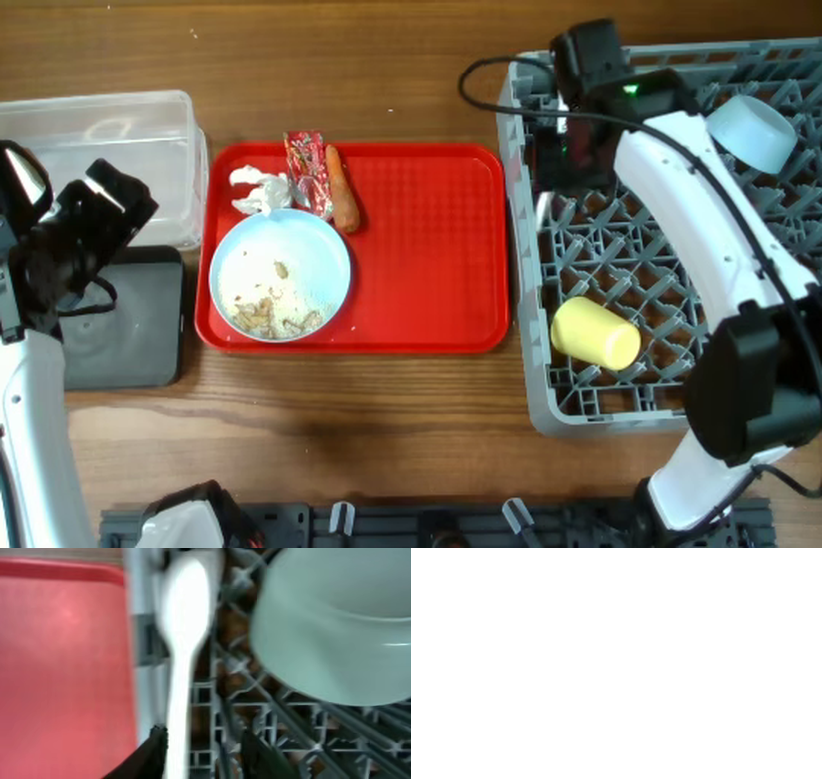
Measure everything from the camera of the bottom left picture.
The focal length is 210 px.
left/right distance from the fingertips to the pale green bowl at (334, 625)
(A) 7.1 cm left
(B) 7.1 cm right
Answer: (B)
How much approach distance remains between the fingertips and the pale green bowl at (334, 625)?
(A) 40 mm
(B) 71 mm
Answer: (A)
